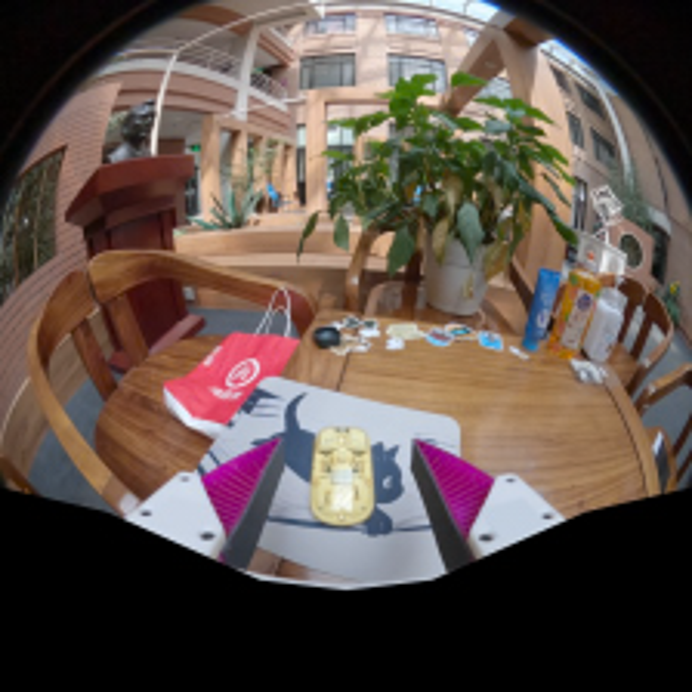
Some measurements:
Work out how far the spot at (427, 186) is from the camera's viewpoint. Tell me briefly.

Approximately 71 cm.

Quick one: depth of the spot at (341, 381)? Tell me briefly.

Maybe 36 cm.

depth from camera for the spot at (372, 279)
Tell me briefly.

Looks like 139 cm.

